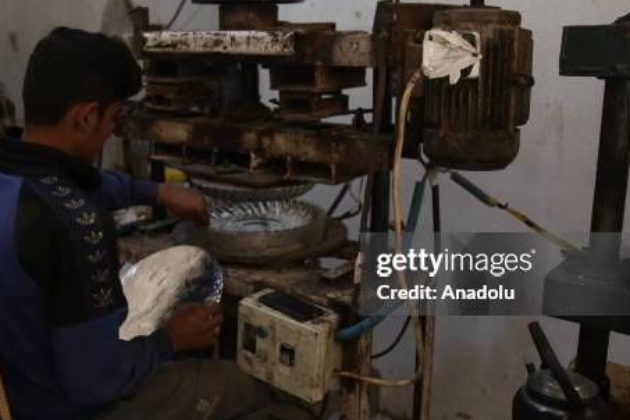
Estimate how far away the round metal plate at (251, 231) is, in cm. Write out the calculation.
Opposite edges: (191, 235), (326, 228)
Real size ≈ 33.8 cm
Size in pixels = sqrt((326 - 191)^2 + (235 - 228)^2) = 135 px
Focal length ≈ 650 px
Depth = focal length * real size / size in pixels = 650 * 33.8 / 135 = 162.7 cm
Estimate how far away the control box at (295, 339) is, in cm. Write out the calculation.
Opposite edges: (288, 291), (289, 395)
Real size ≈ 21.1 cm
Size in pixels = sqrt((289 - 288)^2 + (395 - 291)^2) = 104 px
Depth = focal length * real size / size in pixels = 650 * 21.1 / 104 = 131.9 cm
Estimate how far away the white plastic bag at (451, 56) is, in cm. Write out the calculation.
Opposite edges: (421, 56), (482, 56)
Real size ≈ 11.0 cm
Size in pixels = 482 - 421 = 61 px
Depth = focal length * real size / size in pixels = 650 * 11.0 / 61 = 117.2 cm
